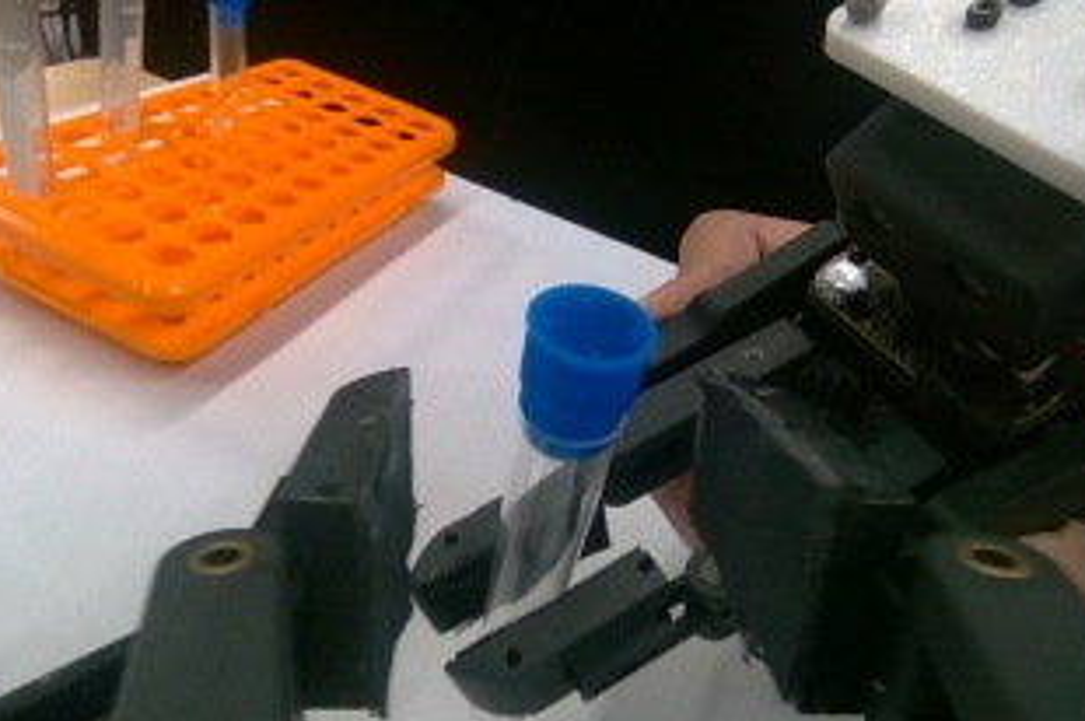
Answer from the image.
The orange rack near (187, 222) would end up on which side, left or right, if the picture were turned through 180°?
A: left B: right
B

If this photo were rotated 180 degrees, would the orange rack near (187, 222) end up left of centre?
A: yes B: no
B

